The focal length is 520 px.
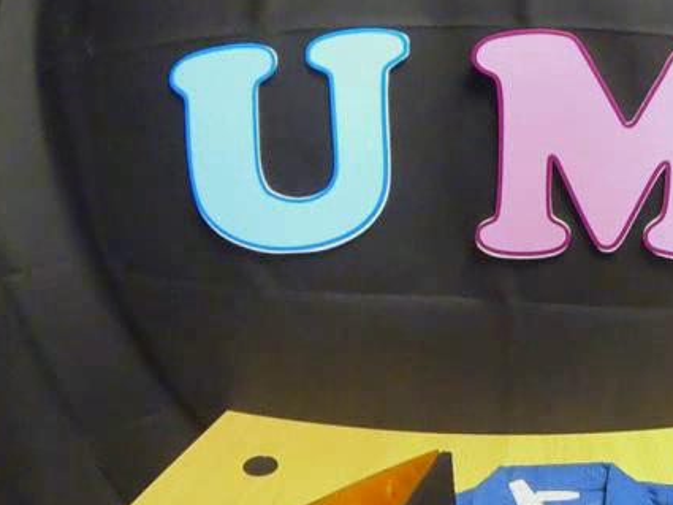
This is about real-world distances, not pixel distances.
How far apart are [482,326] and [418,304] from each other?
90 millimetres

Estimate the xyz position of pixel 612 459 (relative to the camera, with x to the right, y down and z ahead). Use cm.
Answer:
(34.9, 33.7, 57.0)

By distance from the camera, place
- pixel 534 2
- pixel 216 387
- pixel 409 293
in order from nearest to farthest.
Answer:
pixel 534 2
pixel 409 293
pixel 216 387

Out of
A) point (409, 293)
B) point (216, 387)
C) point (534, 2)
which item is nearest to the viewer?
point (534, 2)

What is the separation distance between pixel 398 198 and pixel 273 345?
330mm

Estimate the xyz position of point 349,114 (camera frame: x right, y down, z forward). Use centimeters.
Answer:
(0.7, -19.2, 61.8)

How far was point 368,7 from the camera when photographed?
1.888 feet

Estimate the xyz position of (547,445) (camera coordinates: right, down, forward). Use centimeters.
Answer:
(28.0, 32.6, 64.2)

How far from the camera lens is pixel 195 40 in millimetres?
679

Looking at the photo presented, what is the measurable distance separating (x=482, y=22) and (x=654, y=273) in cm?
41.7

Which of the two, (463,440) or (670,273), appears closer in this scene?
(670,273)

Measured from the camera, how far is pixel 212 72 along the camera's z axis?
677 mm

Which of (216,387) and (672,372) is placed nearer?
(672,372)

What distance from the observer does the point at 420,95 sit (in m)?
0.582

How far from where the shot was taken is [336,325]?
2.359 feet

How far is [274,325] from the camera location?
0.758m

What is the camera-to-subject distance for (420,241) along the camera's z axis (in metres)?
0.634

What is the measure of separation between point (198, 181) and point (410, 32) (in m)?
0.376

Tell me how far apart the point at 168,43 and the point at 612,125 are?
65.5 centimetres

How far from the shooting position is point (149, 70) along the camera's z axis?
2.373ft

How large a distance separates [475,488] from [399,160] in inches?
18.81

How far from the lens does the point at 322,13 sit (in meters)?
0.600

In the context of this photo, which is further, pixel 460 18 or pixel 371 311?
pixel 371 311
